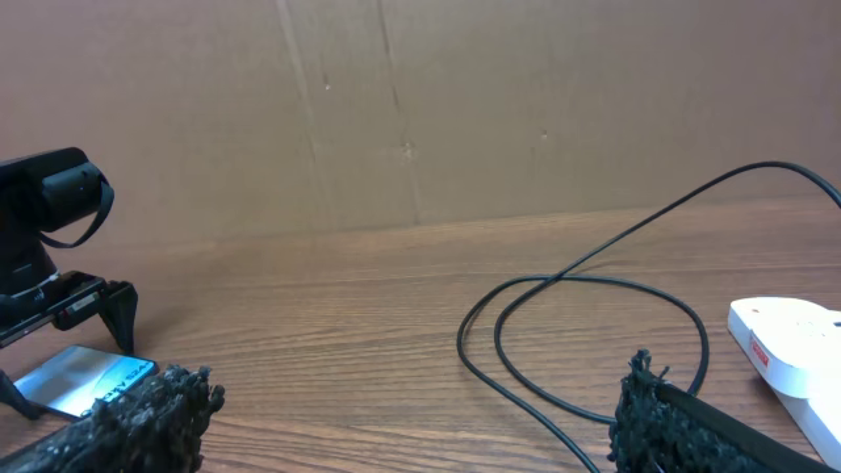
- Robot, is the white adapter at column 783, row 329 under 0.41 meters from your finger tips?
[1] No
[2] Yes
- 2
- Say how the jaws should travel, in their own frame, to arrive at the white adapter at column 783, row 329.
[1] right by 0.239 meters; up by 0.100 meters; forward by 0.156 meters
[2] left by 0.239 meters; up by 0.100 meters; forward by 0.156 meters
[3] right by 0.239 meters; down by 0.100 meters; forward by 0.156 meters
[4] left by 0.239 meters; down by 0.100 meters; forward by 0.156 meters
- 3
